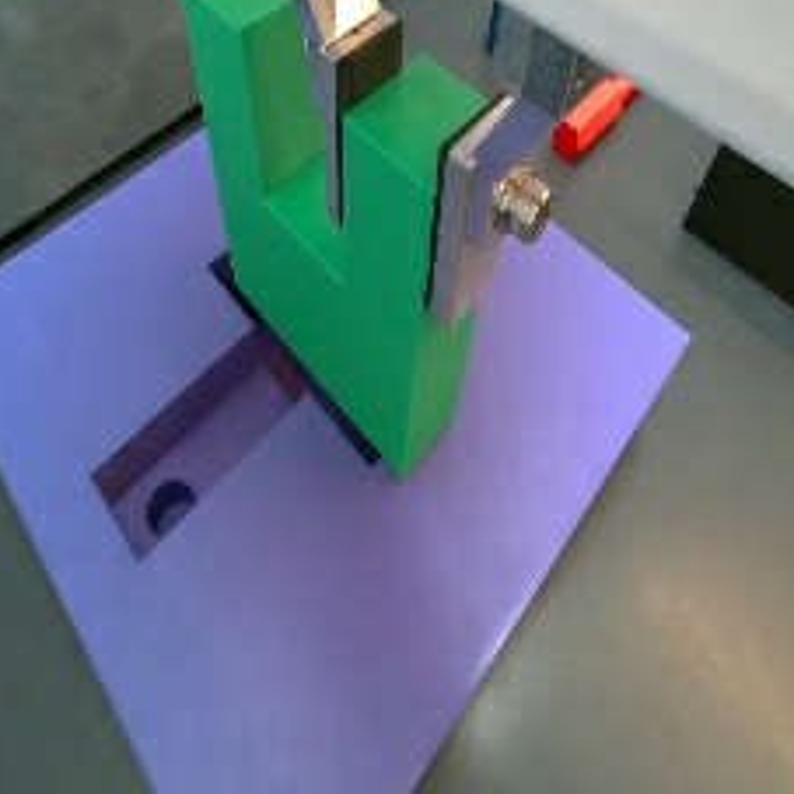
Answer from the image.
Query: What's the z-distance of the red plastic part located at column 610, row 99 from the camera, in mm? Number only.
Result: 366
